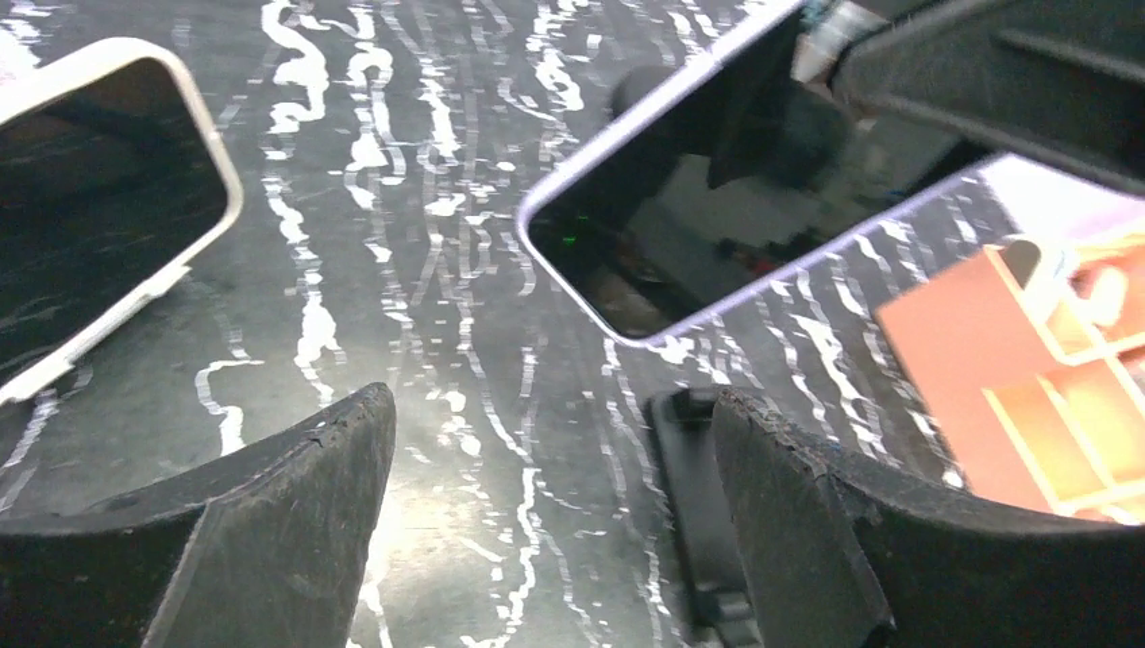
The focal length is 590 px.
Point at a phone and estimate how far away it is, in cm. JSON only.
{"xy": [733, 172], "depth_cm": 18.3}
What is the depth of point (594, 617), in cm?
25.0
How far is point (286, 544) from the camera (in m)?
0.090
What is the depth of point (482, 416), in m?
0.271
